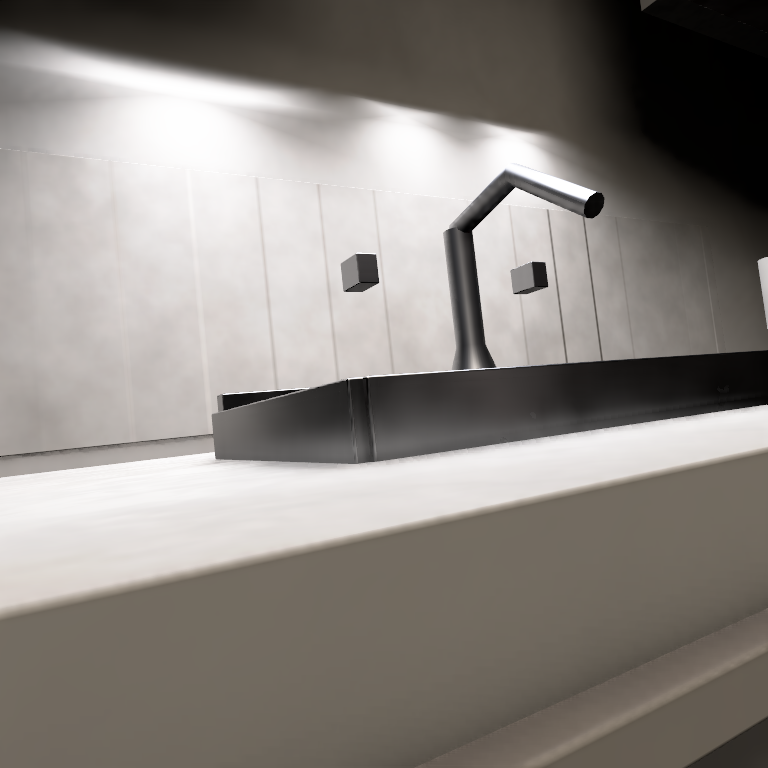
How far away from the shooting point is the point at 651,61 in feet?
6.917

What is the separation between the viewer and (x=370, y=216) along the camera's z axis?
1.469m

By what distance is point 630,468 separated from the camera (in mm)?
187

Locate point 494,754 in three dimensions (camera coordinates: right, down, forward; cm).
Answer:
(2.4, 8.2, 13.0)

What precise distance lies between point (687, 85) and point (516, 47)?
84.7cm

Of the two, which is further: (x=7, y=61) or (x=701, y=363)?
(x=7, y=61)

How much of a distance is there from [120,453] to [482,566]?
1140mm

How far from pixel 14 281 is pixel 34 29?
50.7cm

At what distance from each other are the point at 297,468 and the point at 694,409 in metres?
0.336

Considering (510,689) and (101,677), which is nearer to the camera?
(101,677)

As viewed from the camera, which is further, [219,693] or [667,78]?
[667,78]

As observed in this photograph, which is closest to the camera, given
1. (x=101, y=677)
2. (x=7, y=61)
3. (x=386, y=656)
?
(x=101, y=677)

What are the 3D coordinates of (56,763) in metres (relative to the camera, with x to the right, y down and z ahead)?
(-0.054, 0.063, 0.097)

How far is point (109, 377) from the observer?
1145mm

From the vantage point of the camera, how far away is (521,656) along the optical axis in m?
0.145

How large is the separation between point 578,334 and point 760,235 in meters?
1.151

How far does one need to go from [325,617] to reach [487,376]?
0.917 ft

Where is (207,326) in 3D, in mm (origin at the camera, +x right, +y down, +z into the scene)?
(-373, -122, 1246)

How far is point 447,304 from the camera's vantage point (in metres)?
1.555

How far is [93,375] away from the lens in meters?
1.132

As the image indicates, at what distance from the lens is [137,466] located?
2.220 feet

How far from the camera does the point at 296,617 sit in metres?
0.119

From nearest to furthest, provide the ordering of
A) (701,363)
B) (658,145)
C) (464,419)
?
(464,419) → (701,363) → (658,145)
